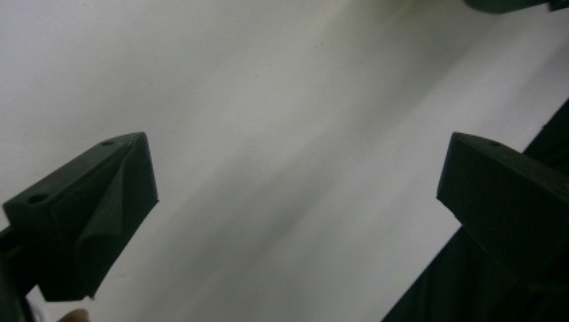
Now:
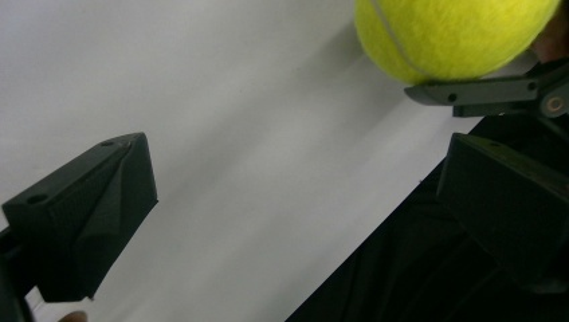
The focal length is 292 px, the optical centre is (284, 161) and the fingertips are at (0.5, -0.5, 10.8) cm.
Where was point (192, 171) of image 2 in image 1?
[208, 174]
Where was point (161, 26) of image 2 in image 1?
[163, 11]
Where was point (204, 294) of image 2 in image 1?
out of view
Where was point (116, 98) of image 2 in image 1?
[120, 94]
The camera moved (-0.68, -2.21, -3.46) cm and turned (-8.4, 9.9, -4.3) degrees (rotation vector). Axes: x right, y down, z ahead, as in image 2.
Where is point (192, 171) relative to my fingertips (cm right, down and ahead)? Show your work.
Same point in image 1: (208, 174)
Lens distortion: small
Without the rotation = (208, 174) rotated by (8.4, -9.9, 4.3) degrees = (151, 122)
Disparity in y = 122 − 171 = -49 px
Pixels from centre = 122 − 161 = -39 px
Depth = (focal length × move down − pixels from centre × move ahead) / disparity = (292 × (-2.21) − (-39) × (-3.46)) / (-49) = (-645.32 − 134.94) / (-49) = -780.26 / (-49) = 15.9 cm
Right of the camera = (x − centre x) × depth / focal length = (192 − 284) × 15.9 / 292 = -5.0 cm
Down from the camera = (y − centre y) × depth / focal length = (171 − 161) × 15.9 / 292 = 0.5 cm
From the fingertips = (right, down, depth) − fingertips = (-5.0, 0.5, 15.9) − (0.5, -0.5, 10.8) = (-5.5, 1.0, 5.1) cm
Between the fingers? no
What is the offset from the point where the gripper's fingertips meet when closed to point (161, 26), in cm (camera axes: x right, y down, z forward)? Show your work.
Same point in image 1: (163, 11)
Lens distortion: small
Without the rotation = (163, 11) rotated by (8.4, -9.9, 4.3) degrees = (98, -80)
Disparity in y = -80 − 26 = -106 px
Pixels from centre = -80 − 161 = -241 px
Depth = (focal length × move down − pixels from centre × move ahead) / disparity = (292 × (-2.21) − (-241) × (-3.46)) / (-106) = (-645.32 − 833.86) / (-106) = -1479.18 / (-106) = 14.0 cm
Right of the camera = (x − centre x) × depth / focal length = (161 − 284) × 14.0 / 292 = -5.9 cm
Down from the camera = (y − centre y) × depth / focal length = (26 − 161) × 14.0 / 292 = -6.5 cm
From the fingertips = (right, down, depth) − fingertips = (-5.9, -6.5, 14.0) − (0.5, -0.5, 10.8) = (-6.4, -6.0, 3.2) cm
Between the fingers? no
